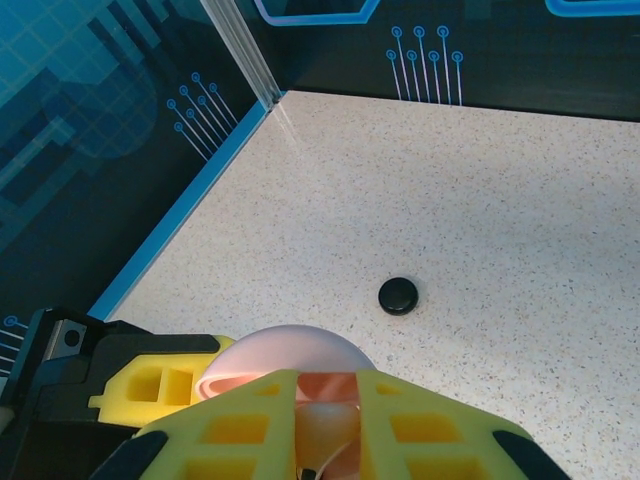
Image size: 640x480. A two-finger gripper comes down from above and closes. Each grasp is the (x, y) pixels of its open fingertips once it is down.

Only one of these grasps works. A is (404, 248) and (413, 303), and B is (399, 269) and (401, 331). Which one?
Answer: B

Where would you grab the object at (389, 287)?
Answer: [[374, 310], [425, 288]]

